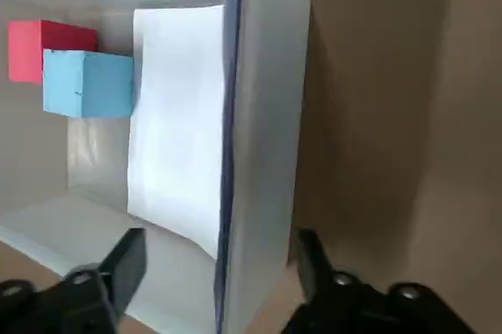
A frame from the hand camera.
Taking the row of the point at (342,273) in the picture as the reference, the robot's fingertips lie above it.
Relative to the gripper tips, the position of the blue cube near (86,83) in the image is higher.
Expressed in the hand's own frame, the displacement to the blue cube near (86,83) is 13.1 cm left, 7.4 cm up and 14.9 cm forward.
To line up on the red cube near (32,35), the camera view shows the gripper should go up.
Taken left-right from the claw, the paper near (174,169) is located 5.8 cm left.
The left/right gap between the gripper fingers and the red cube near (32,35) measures 19.6 cm left.
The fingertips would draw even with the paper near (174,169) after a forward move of 16.8 cm.
